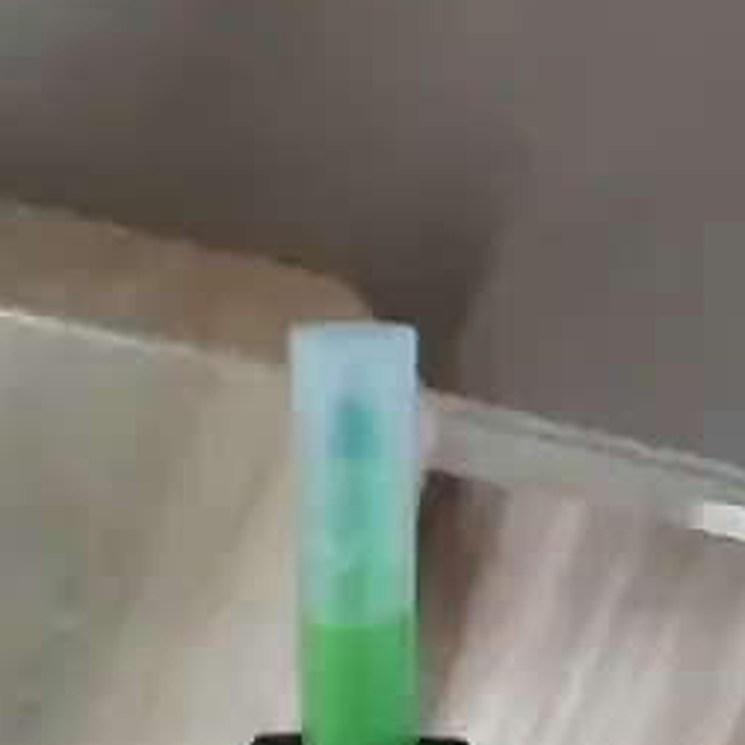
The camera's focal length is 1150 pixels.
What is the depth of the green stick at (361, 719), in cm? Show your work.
Physical size ≈ 1.4 cm
Endpoints: (299, 721), (414, 718)
Size in pixels = √((414 - 299)² + (721 - 718)²) = 115 px
Distance from the camera = focal length · physical size / size in pixels = 1150 · 1.4 / 115 = 14.0 cm
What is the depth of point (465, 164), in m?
0.450
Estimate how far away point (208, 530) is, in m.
0.253
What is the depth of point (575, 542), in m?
0.349
